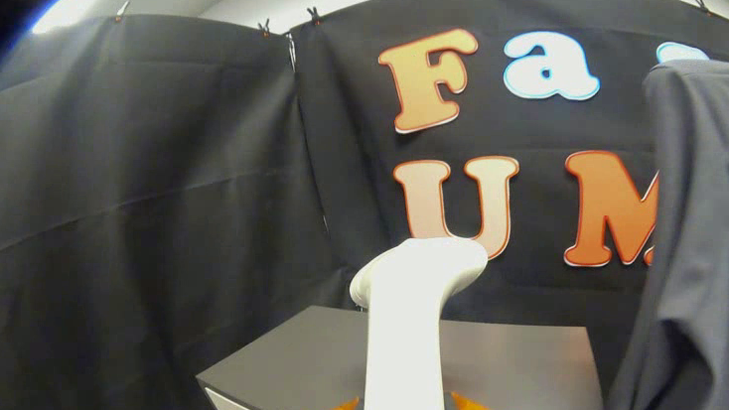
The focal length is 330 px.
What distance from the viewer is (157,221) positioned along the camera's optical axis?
0.659 meters

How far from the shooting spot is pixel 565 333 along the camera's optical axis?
1.242 ft

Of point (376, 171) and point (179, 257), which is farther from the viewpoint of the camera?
point (376, 171)

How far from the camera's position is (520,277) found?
0.772m

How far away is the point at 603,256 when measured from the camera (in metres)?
0.646

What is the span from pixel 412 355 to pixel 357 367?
321 millimetres

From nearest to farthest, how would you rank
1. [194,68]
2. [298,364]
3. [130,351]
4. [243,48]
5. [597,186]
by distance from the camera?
1. [298,364]
2. [130,351]
3. [597,186]
4. [194,68]
5. [243,48]

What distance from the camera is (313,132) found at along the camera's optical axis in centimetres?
103.5

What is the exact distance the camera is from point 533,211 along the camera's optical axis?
740 mm

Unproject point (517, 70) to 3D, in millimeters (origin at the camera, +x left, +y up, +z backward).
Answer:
(-372, 422, -713)

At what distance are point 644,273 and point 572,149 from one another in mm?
409

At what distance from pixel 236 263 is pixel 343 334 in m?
0.435

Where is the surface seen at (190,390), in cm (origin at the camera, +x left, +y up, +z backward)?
(46.7, -49.6, -60.5)

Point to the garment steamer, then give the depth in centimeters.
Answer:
(407, 364), 11.7 centimeters

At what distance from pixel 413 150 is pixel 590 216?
509mm

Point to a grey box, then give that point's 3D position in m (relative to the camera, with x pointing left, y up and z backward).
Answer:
(514, 373), at (-0.180, -0.227, -0.309)

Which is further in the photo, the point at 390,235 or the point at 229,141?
the point at 390,235

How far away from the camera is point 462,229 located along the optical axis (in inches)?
33.26

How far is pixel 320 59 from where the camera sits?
1.012 meters
